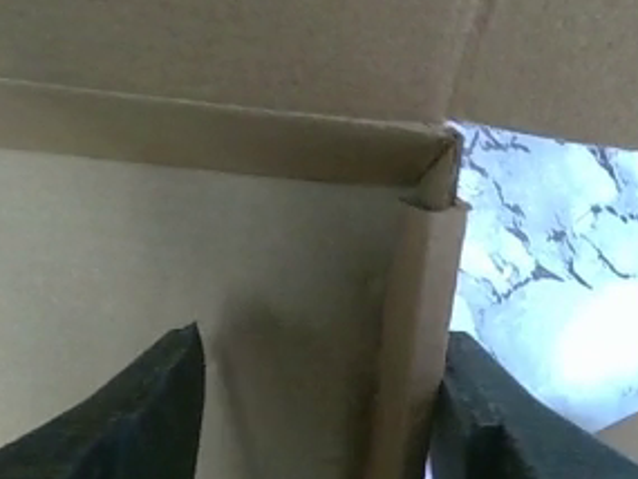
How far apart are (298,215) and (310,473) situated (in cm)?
5.1

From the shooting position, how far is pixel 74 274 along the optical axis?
0.166 metres

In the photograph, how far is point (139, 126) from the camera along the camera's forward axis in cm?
14.7

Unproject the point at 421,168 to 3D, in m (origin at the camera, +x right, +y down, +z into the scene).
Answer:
(0.018, -0.012, 0.152)

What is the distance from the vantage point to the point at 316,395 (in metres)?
0.169

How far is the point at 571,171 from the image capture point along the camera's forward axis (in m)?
0.183

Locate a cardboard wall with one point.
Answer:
[395,368]

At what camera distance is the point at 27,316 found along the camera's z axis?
0.551 ft

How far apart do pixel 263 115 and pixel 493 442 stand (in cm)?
6.7

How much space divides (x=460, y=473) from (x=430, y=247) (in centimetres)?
3.2

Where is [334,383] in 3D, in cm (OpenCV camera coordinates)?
(0.3, 2.7, 16.8)

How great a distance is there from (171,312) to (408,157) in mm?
54

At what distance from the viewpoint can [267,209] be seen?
0.534 ft

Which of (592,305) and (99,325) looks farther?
(592,305)

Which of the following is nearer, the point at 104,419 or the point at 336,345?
the point at 104,419

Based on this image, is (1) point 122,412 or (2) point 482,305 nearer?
(1) point 122,412

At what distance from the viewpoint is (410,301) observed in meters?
0.136

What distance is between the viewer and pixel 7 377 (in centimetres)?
17.0
